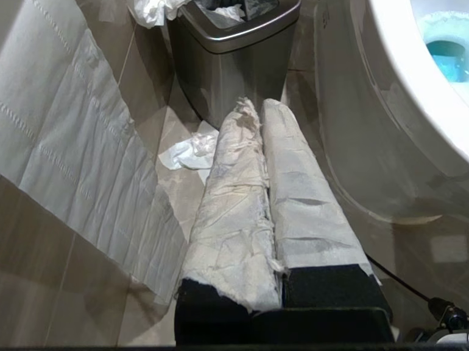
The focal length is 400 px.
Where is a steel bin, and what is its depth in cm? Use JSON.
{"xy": [229, 34], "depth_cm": 58.1}
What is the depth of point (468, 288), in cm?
66.9
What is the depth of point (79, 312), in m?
0.49
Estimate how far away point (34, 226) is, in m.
0.37
